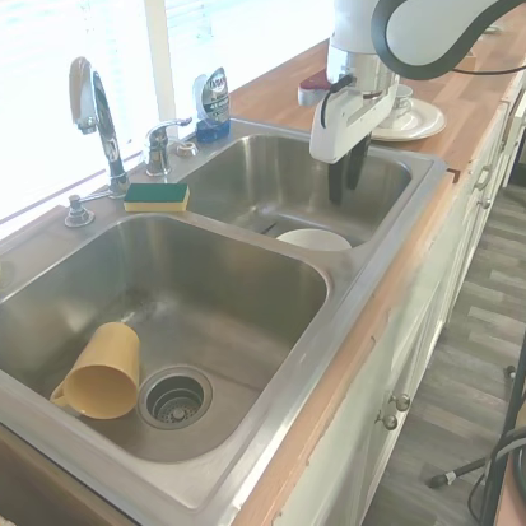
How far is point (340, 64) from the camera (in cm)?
62.0
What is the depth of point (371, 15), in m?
0.575
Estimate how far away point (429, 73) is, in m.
0.506
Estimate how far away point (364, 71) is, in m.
0.611
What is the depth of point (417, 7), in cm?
47.1
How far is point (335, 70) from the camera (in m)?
0.630
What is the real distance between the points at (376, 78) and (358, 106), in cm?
4.1
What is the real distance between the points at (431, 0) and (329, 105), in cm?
16.5
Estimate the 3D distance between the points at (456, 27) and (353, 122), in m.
0.194
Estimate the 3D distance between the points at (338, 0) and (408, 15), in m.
0.139
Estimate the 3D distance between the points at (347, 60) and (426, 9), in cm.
15.1
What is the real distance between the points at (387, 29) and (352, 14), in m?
0.104
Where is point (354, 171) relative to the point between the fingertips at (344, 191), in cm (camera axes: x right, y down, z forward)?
1.6, -3.1, 0.5
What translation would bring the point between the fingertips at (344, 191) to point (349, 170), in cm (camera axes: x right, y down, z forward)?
0.9, -3.4, 0.9
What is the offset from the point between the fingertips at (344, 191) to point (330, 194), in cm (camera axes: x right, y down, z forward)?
-2.6, 0.5, -2.7
